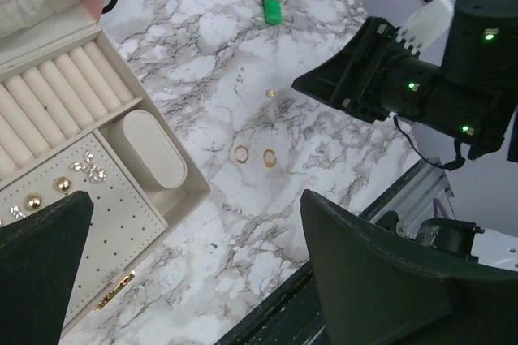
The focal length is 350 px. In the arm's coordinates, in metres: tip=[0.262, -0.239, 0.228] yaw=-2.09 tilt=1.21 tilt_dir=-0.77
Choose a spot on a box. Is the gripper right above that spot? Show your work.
Box: at (138, 215)
Where the gripper would land: (76, 225)
Gap right in the image ≈ 0.029 m
Gap up in the image ≈ 0.004 m
Image right, in the arm's axes = (cos(yaw), sin(yaw)) = (cos(-2.09), sin(-2.09)) = (-0.496, -0.868)
Image up, in the arm's axes = (-sin(yaw), cos(yaw)) = (0.868, -0.496)
Move = gap right * image right + gap up * image up = 0.029 * (-0.496, -0.868) + 0.004 * (0.868, -0.496) = (-0.011, -0.027) m
Goal = tip + move = (0.262, -0.239) + (-0.011, -0.027) = (0.251, -0.266) m
Length of the move = sqrt((-0.011)^2 + (-0.027)^2) = 0.029 m
Lined up (within 0.02 m)? 0.029 >= 0.02, so no
